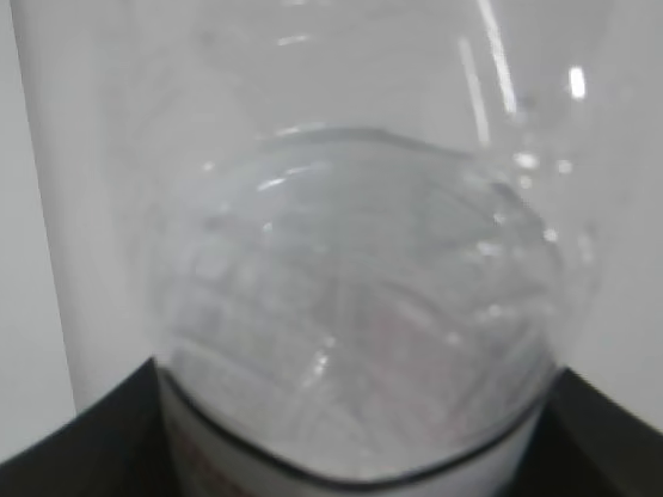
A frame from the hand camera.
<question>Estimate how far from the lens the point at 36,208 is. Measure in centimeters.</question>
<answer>approximately 49.0 centimetres</answer>
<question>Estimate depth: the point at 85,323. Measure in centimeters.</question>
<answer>approximately 48.0 centimetres</answer>
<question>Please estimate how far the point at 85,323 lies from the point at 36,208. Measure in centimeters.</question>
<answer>approximately 10.3 centimetres</answer>
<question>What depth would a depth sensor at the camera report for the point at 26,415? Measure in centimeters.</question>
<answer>approximately 45.0 centimetres</answer>
